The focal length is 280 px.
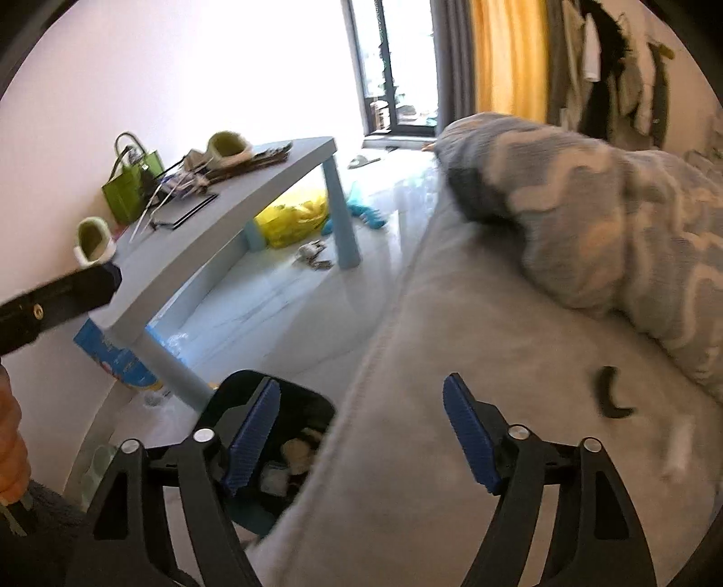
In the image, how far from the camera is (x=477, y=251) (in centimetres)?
27.9

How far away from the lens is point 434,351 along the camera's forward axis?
208 millimetres

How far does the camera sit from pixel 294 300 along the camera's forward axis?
0.91 meters

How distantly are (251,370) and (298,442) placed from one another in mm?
239

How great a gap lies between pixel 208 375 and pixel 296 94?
142.8 centimetres

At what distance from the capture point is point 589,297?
0.19 m

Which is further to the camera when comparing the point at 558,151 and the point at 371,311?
the point at 371,311

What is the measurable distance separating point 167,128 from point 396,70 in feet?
5.81

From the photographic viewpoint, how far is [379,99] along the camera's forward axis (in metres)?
1.78

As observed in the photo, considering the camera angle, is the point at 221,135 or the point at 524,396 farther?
the point at 221,135

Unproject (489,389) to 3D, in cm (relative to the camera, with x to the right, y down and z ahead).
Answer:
(9.1, 6.0, 17.5)

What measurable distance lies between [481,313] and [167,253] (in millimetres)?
452

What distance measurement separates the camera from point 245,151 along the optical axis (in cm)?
53.6

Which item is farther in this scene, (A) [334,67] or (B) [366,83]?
(B) [366,83]

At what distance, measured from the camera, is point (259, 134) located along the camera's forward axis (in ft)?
3.39

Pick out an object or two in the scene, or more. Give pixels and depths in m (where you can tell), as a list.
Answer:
- bed [452, 361]: 0.197 m
- green bag [131, 185]
- yellow bag [294, 221]: 1.080 m
- bin [289, 452]: 0.534 m
- table [271, 181]: 0.499 m
- quilt [610, 226]

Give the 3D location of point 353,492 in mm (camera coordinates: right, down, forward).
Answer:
(-5, 118, 145)

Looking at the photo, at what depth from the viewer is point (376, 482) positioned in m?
0.15
